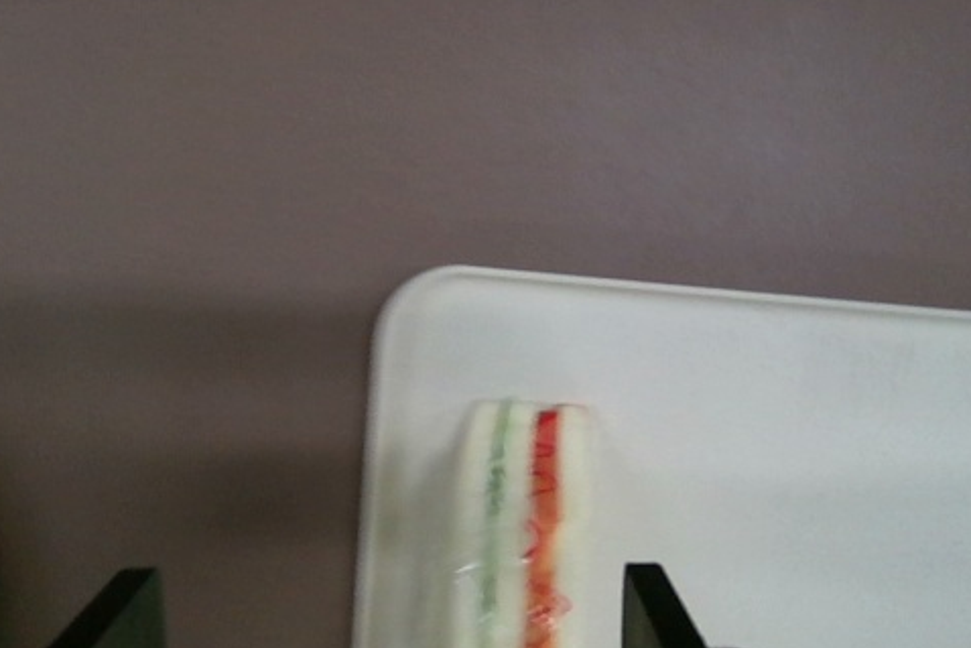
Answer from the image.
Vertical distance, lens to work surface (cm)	33
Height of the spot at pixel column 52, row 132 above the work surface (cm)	0
